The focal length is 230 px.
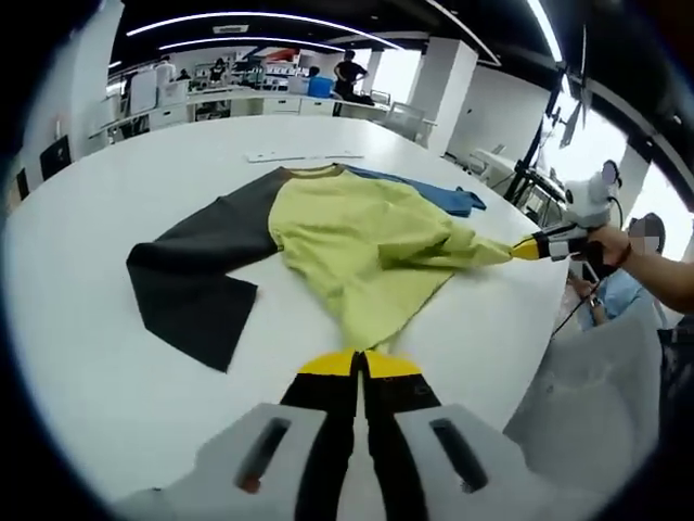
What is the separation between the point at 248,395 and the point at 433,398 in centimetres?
13.0

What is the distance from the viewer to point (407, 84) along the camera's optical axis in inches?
167.20

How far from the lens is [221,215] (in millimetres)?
260

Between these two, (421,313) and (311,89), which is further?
(311,89)

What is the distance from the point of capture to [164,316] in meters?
0.143

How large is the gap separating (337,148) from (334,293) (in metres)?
0.497

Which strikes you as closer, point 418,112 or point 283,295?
point 283,295

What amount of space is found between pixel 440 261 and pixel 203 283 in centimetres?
26.7

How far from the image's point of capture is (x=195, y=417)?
100 mm

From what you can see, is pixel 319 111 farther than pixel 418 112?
No

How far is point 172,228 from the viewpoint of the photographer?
219mm

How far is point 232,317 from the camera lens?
0.169 meters

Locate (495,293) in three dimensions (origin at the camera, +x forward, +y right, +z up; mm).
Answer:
(274, 191, -52)

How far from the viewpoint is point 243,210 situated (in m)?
0.278

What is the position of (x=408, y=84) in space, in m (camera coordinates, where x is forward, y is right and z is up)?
(4.236, 1.220, 4.099)

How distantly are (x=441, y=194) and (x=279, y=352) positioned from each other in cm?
45.7

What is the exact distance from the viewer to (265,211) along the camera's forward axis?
285mm
